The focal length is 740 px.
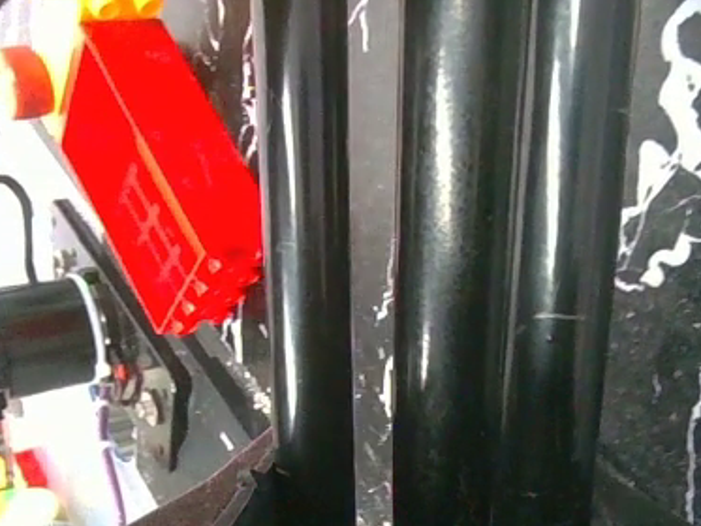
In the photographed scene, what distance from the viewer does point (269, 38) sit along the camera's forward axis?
0.304 feet

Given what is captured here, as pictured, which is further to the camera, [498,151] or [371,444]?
[371,444]

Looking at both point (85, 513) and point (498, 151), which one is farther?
point (85, 513)

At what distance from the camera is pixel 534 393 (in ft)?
0.266

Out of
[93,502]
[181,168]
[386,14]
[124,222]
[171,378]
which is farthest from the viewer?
[93,502]

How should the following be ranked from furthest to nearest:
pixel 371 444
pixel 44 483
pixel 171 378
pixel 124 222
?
pixel 44 483 > pixel 171 378 > pixel 124 222 > pixel 371 444

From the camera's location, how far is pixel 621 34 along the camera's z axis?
7.5cm

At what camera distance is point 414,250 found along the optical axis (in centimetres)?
9.1

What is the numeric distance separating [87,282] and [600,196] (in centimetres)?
39.5

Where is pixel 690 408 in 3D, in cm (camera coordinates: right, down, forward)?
(6.8, 2.9, 14.0)

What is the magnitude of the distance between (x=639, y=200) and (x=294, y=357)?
3.34 inches

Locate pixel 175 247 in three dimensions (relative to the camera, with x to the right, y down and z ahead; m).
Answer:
(-0.062, -0.005, 0.275)

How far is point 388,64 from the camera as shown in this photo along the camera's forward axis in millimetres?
205

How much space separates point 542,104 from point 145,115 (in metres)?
0.211

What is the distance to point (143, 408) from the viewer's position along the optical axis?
41.2 centimetres

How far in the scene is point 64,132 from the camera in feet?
1.021

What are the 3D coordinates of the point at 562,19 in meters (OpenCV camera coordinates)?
(0.021, -0.024, 0.074)

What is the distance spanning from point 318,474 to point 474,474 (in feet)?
0.074

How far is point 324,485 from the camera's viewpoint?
3.98 inches

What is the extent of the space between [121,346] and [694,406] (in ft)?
1.138

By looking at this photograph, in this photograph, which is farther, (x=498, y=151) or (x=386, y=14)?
(x=386, y=14)

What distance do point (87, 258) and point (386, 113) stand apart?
11.72 inches

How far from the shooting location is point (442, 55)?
8.5 cm
